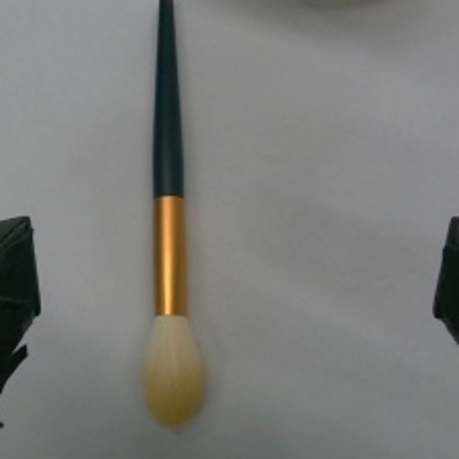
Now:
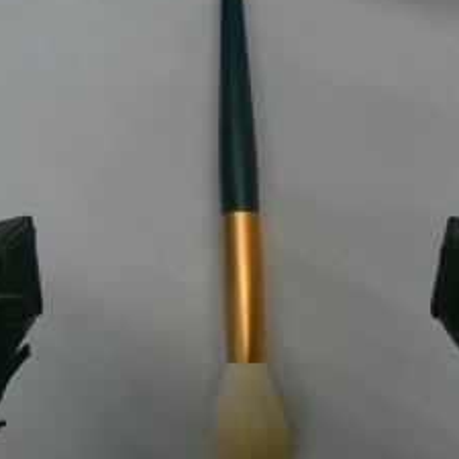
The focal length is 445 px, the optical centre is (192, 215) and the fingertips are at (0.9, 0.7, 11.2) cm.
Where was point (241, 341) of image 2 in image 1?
[166, 297]
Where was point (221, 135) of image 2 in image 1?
[154, 138]
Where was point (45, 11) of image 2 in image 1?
[19, 43]
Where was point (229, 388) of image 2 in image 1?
[155, 337]
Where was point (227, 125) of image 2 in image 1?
[159, 129]
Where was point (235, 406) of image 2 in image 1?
[159, 351]
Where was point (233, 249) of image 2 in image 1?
[161, 225]
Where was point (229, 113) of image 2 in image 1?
[161, 120]
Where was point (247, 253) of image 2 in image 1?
[172, 229]
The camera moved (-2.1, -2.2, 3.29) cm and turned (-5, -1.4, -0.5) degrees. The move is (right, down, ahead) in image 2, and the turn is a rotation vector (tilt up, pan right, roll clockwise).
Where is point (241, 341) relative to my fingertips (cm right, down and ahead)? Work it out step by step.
Same point in image 1: (166, 297)
Lens distortion: small
Without the rotation = (166, 297) rotated by (5, 1.4, 0.5) degrees = (177, 257)
Parallax in y = 257 − 341 = -84 px
Pixels from centre = 257 − 215 = 42 px
Depth = (focal length × move down − pixels from centre × move ahead) ÷ parallax = (445 × (-2.2) − 42 × 3.29) ÷ (-84) = (-979 − 138.18) ÷ (-84) = -1117.18 ÷ (-84) = 13.3 cm
Right of the camera = (x − centre x) × depth ÷ focal length = (241 − 192) × 13.3 ÷ 445 = 1.5 cm
Down from the camera = (y − centre y) × depth ÷ focal length = (341 − 215) × 13.3 ÷ 445 = 3.8 cm
From the fingertips = (right, down, depth) − fingertips = (1.5, 3.8, 13.3) − (0.9, 0.7, 11.2) = (0.6, 3.1, 2.1) cm
Between the fingers? no
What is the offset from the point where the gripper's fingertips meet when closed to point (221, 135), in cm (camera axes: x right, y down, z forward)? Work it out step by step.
Same point in image 1: (154, 138)
Lens distortion: small
Without the rotation = (154, 138) rotated by (5, 1.4, 0.5) degrees = (165, 97)
Parallax in x = 165 − 221 = -56 px
Pixels from centre = 165 − 192 = -27 px
Depth = (focal length × move right − pixels from centre × move ahead) ÷ parallax = (445 × (-2.1) − (-27) × 3.29) ÷ (-56) = (-934.5 − (-88.83)) ÷ (-56) = -845.67 ÷ (-56) = 15.1 cm
Right of the camera = (x − centre x) × depth ÷ focal length = (221 − 192) × 15.1 ÷ 445 = 1.0 cm
Down from the camera = (y − centre y) × depth ÷ focal length = (135 − 215) × 15.1 ÷ 445 = -2.7 cm
From the fingertips = (right, down, depth) − fingertips = (1.0, -2.7, 15.1) − (0.9, 0.7, 11.2) = (0.1, -3.4, 3.9) cm
Between the fingers? no
